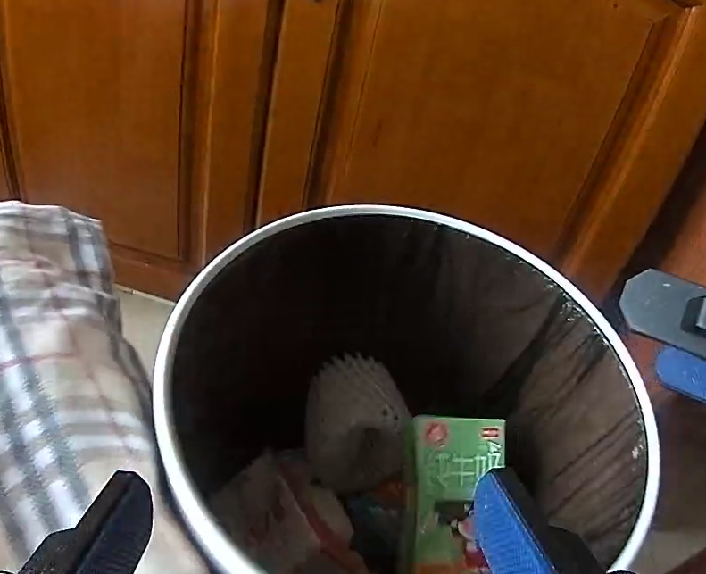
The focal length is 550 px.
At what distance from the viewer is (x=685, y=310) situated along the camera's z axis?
131 mm

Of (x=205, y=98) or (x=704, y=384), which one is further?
(x=205, y=98)

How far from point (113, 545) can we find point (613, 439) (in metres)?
0.21

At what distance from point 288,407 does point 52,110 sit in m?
0.55

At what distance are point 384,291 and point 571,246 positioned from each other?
401mm

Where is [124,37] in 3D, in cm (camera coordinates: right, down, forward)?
(-24.7, -28.5, 53.3)

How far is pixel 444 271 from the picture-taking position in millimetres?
283

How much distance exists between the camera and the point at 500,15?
464mm

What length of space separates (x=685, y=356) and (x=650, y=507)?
0.06 m

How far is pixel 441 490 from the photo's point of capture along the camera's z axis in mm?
249

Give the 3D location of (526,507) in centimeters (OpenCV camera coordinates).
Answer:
(3.4, 4.1, 9.6)

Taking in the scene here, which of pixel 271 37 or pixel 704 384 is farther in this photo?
pixel 271 37

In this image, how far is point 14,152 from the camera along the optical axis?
2.167 ft

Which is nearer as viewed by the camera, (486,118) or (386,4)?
(386,4)

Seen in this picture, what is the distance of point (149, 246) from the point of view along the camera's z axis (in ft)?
2.40

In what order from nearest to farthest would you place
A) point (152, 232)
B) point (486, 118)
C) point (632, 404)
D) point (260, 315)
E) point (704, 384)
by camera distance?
point (704, 384) → point (632, 404) → point (260, 315) → point (486, 118) → point (152, 232)

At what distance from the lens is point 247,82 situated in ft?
1.80

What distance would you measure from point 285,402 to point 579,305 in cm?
16.5

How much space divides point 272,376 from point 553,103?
0.41m

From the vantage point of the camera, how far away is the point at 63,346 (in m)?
0.19

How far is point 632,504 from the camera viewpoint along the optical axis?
183 millimetres

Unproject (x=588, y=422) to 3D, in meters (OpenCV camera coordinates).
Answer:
(0.113, 0.062, 0.241)

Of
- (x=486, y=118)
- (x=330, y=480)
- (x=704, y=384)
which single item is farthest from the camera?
(x=486, y=118)
